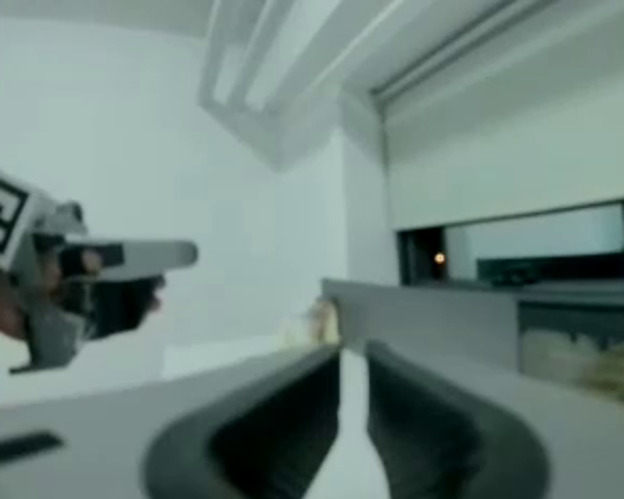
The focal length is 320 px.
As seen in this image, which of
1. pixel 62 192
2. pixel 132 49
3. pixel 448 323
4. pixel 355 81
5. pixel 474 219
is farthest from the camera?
pixel 132 49

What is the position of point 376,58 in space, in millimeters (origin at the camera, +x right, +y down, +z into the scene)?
(224, -684, 1000)

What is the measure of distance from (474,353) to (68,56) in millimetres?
2386

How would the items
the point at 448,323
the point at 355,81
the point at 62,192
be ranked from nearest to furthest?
the point at 448,323, the point at 355,81, the point at 62,192

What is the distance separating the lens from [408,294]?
2.511 ft

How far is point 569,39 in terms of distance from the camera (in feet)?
1.708

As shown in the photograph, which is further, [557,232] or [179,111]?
[179,111]

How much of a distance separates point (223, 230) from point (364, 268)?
92.4 centimetres

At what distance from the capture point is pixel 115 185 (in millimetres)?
1592

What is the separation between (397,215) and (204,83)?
1.254 metres

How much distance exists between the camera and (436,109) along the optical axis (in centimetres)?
98.5

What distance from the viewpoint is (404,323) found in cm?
79.3

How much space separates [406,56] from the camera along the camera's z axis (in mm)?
974

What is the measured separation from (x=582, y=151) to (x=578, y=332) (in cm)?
46.2

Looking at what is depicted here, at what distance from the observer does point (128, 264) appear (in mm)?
242

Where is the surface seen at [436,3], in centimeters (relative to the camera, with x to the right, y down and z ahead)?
(34.0, -68.7, 68.9)

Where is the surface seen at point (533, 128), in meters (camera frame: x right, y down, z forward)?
(0.574, -0.299, 0.669)

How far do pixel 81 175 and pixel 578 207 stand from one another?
2101 mm

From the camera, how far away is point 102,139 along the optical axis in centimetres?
156.6

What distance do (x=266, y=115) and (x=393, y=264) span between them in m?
1.305

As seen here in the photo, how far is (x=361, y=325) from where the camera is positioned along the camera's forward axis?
3.239 feet

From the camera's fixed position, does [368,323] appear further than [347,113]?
No

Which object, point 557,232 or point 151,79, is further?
point 151,79
